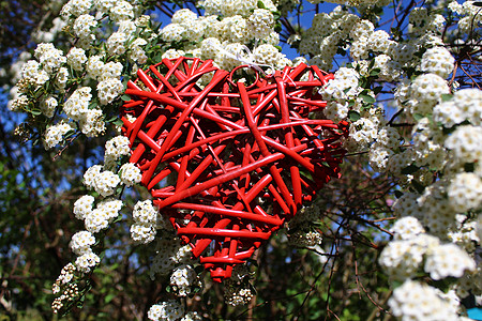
Q1. Would a 35 centimeters slot accommodate the red heart ornament widthwise? (yes/no)
A1. yes

Q2. How far off is the red heart ornament from whoever took this picture?
A2. It's roughly 46.7 centimeters from the lens.

